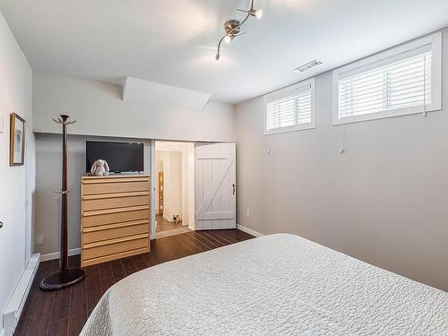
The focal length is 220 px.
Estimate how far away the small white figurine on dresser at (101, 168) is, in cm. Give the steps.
Edge pixels: (90, 169), (109, 169)
Real size ≈ 25.1 cm
Size in pixels = 109 - 90 = 19 px
Distance = focal length × real size / size in pixels = 220 × 25.1 / 19 = 290.6 cm
